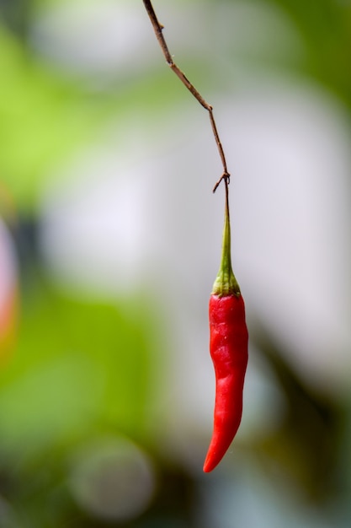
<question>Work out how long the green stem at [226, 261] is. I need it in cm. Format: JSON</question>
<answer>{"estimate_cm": 2.6}</answer>
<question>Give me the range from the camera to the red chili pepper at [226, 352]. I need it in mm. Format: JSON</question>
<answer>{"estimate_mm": 288}</answer>
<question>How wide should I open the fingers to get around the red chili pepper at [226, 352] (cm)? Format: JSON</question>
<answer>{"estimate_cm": 0.8}</answer>
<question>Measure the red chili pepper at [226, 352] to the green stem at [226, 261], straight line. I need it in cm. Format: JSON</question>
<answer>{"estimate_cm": 2.3}</answer>
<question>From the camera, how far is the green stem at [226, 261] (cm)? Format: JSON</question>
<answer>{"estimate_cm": 27.9}</answer>
